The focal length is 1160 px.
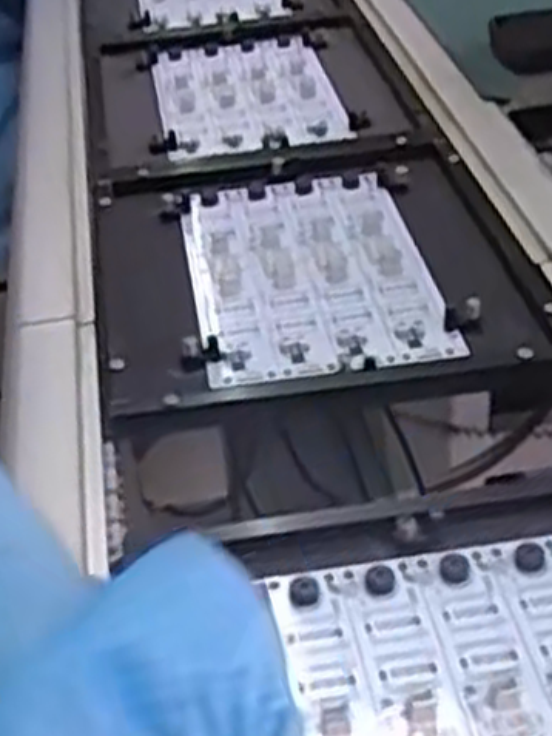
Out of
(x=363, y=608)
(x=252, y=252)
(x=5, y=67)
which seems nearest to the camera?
(x=363, y=608)

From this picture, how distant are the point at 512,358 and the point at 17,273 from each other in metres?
0.30

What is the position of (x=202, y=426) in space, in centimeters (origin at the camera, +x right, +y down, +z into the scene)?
(-3.6, 2.9, 57.0)

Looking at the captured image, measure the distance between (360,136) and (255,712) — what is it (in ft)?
1.98

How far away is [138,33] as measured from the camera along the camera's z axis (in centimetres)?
103.0

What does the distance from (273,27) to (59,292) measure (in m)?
0.46

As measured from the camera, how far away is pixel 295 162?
2.568 feet

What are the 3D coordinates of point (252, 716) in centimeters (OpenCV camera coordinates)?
(-0.5, 7.8, 26.0)

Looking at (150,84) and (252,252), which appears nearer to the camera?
(252,252)

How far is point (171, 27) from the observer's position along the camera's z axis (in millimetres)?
1057

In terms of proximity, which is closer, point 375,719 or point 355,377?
point 375,719

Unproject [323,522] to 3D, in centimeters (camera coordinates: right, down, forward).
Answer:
(1.9, 6.4, 48.6)

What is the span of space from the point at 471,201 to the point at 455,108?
13.4 centimetres

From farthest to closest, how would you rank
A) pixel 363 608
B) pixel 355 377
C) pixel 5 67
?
1. pixel 5 67
2. pixel 355 377
3. pixel 363 608

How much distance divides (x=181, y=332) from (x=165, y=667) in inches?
14.63

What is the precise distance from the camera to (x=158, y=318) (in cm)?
61.9

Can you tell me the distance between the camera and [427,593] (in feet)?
1.51

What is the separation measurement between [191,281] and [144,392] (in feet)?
0.36

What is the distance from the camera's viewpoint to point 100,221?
740 millimetres

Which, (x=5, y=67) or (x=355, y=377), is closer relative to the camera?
(x=355, y=377)

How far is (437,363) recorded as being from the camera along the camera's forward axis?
59.2cm

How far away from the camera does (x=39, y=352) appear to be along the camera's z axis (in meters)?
0.62

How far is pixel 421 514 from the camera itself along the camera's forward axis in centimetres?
48.2
